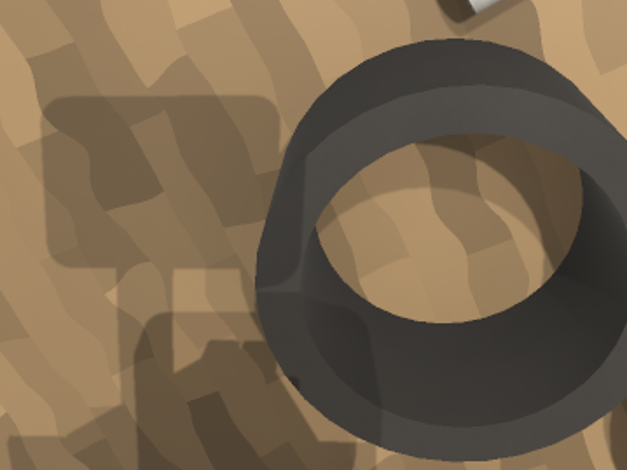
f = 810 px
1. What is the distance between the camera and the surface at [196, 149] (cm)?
22.7 centimetres
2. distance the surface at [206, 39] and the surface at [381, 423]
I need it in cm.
10.9 centimetres
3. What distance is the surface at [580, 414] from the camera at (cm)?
19.9 centimetres
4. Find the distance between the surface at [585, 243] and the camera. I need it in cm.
22.2 centimetres
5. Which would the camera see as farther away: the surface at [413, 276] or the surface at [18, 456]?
the surface at [18, 456]
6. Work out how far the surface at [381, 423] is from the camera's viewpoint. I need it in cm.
20.4 centimetres
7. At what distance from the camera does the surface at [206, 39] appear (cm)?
21.3 centimetres
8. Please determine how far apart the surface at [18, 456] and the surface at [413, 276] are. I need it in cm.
14.7 centimetres
